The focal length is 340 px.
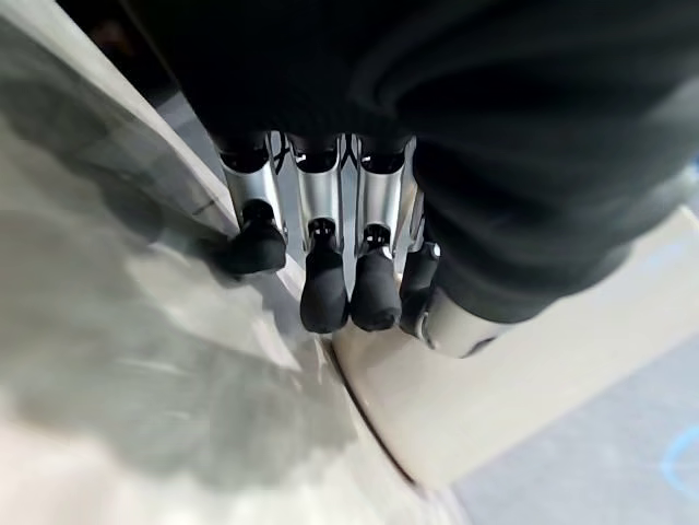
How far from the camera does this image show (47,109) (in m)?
0.072

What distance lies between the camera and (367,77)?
0.185 ft

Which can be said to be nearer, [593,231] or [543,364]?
[593,231]

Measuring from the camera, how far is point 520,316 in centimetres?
7.9

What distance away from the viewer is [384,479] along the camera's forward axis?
13.0cm

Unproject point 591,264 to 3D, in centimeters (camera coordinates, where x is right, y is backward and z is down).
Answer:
(4.3, -6.2, -0.3)

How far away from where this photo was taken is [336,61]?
0.056 metres

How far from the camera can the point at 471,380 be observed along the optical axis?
0.156m

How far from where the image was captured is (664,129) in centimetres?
4.2

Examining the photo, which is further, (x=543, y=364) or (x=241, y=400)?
(x=543, y=364)

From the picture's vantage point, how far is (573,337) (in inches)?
6.04

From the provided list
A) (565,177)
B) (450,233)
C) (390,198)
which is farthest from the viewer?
(390,198)

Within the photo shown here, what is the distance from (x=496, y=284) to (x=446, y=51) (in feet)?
0.143

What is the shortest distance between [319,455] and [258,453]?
2.9cm

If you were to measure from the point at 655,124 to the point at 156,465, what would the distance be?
7.7 cm

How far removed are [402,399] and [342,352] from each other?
36 mm

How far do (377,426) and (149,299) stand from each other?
121mm

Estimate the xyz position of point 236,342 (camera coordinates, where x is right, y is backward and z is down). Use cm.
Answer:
(-3.1, -8.7, 1.6)

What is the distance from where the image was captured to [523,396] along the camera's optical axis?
0.510ft

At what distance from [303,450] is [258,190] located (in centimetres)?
8.5

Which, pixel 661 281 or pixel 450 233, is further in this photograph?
pixel 661 281

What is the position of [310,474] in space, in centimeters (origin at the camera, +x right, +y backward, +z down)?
(-1.1, -8.2, 4.6)

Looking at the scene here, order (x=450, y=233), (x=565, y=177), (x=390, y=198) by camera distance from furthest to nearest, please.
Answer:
(x=390, y=198), (x=450, y=233), (x=565, y=177)
